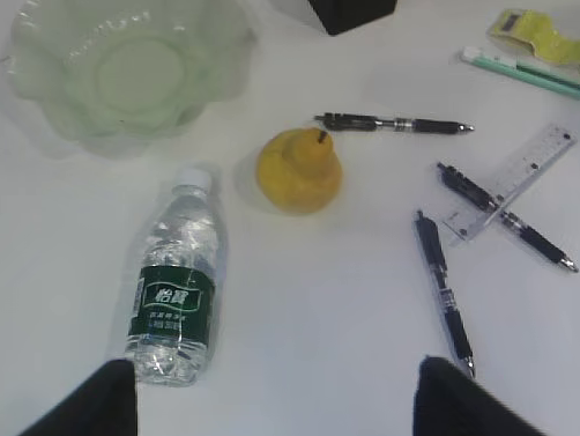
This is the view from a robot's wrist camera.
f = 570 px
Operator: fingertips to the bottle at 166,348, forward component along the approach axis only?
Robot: ~25.8 cm.
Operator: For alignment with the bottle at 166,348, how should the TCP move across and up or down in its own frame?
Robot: Left 7.4 cm, down 14.3 cm.
